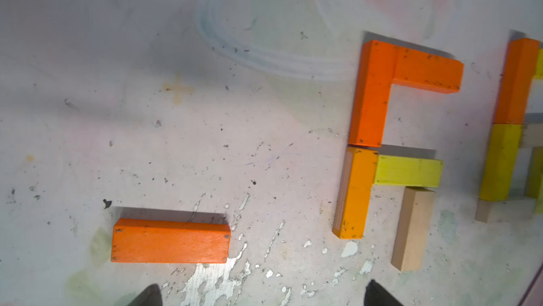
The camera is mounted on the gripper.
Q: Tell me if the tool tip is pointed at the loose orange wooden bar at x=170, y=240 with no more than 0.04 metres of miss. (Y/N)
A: N.
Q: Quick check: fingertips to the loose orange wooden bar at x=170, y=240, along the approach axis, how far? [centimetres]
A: 7.1 centimetres.
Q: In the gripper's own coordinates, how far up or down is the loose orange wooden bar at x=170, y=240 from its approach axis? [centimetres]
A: Down 4.7 centimetres.
